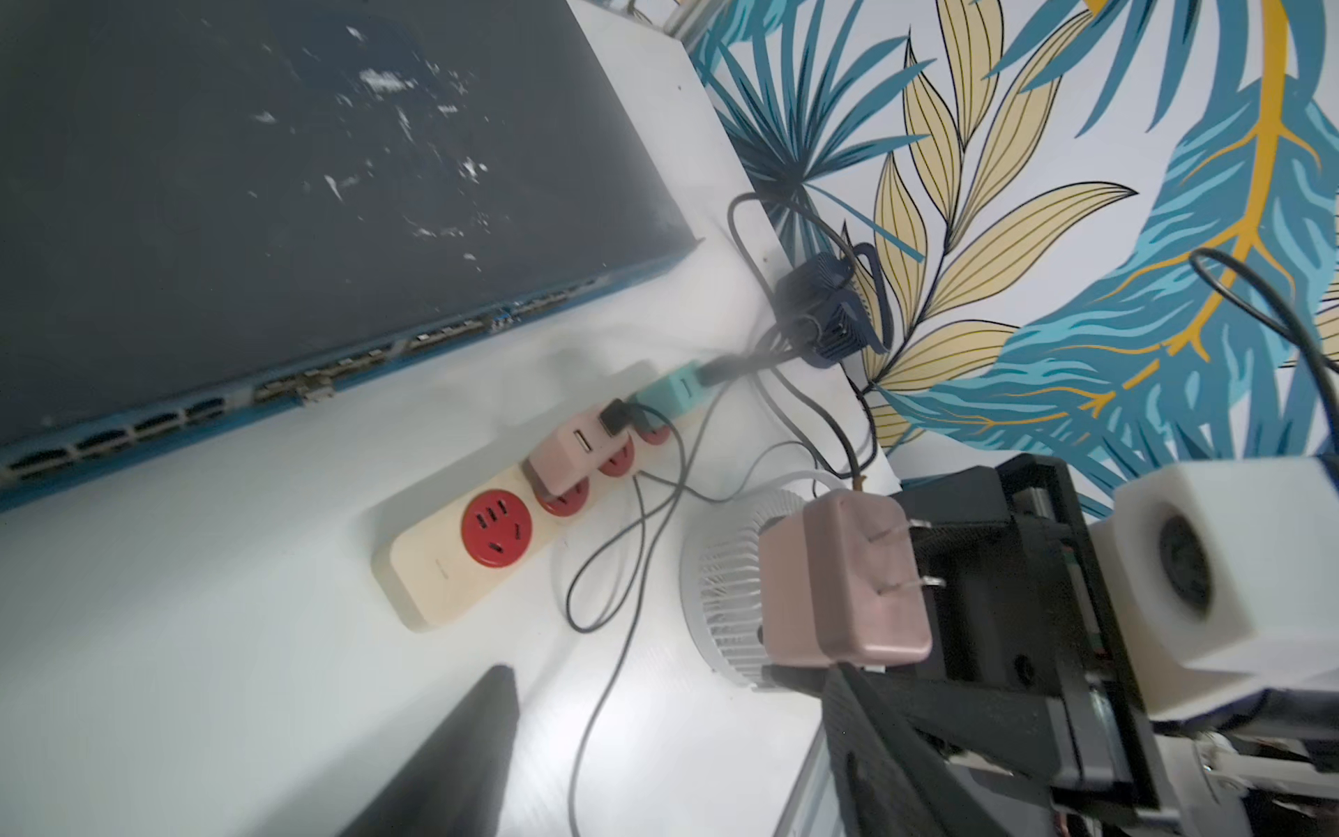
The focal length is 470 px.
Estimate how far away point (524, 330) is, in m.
0.328
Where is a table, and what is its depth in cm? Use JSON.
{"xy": [181, 651], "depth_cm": 17.5}
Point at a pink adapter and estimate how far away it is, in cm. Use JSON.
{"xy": [572, 460], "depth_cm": 22.8}
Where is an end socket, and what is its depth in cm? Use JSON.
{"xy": [496, 536], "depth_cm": 23.7}
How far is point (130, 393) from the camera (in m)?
0.158
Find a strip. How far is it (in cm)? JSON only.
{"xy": [434, 580], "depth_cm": 21.2}
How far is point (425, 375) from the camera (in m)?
0.271
